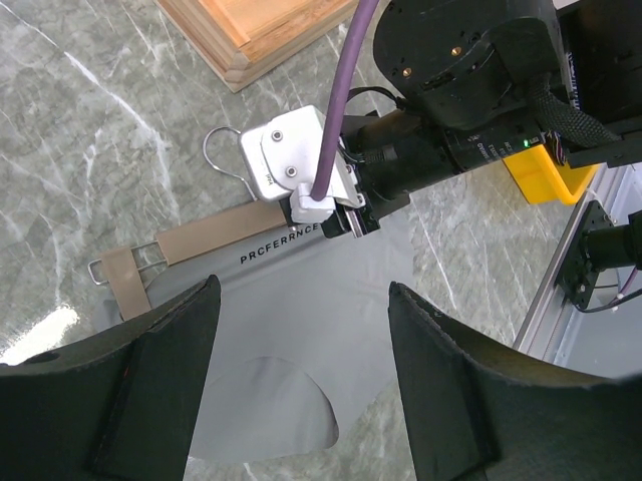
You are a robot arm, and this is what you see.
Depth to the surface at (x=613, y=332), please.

24.6 inches

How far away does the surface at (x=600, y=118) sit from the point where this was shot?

7.5 inches

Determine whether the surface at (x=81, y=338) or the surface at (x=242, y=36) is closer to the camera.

the surface at (x=81, y=338)

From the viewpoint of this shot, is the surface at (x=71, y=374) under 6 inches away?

yes

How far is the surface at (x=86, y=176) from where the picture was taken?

11.7 inches

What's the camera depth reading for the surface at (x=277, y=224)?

14.2 inches

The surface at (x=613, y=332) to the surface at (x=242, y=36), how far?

27.2 inches

